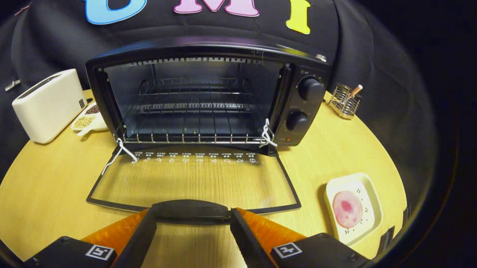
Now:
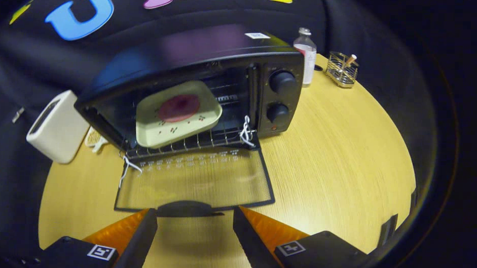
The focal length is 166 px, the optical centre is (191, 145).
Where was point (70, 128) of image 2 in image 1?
[60, 105]
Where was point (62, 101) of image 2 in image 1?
[63, 76]
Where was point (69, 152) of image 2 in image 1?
[50, 132]
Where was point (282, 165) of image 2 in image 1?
[292, 175]
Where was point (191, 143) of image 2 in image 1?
[206, 135]
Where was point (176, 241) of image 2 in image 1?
[167, 255]
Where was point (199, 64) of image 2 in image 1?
[247, 49]
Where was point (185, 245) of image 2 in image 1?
[180, 260]
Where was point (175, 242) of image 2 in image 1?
[166, 256]
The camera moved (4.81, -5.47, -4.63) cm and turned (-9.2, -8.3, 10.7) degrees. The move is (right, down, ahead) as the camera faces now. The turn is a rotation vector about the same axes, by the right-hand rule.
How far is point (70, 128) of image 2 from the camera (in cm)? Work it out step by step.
Match in image 1: (60, 105)
Lens distortion: too large to triangulate
Estimated depth ≈ 40.8 cm
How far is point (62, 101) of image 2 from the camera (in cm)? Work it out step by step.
Match in image 1: (63, 76)
Lens distortion: too large to triangulate
Estimated depth ≈ 36.5 cm
